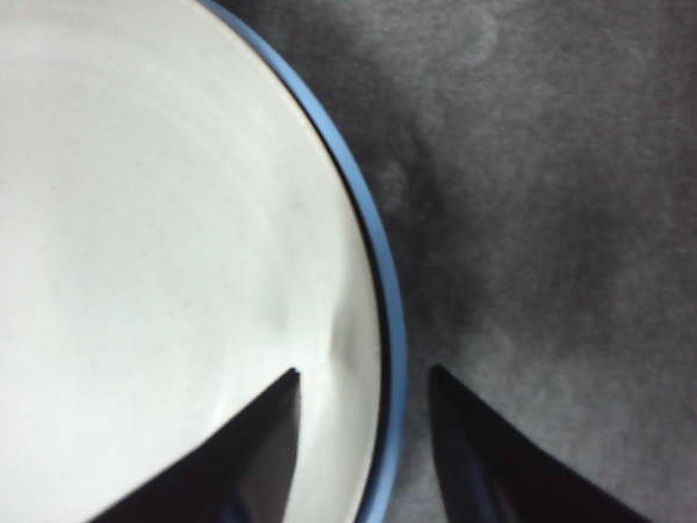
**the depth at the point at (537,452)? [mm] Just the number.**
83

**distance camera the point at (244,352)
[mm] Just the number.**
151

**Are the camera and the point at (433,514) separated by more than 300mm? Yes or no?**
No

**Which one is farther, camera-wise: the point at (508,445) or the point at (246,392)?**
point at (246,392)

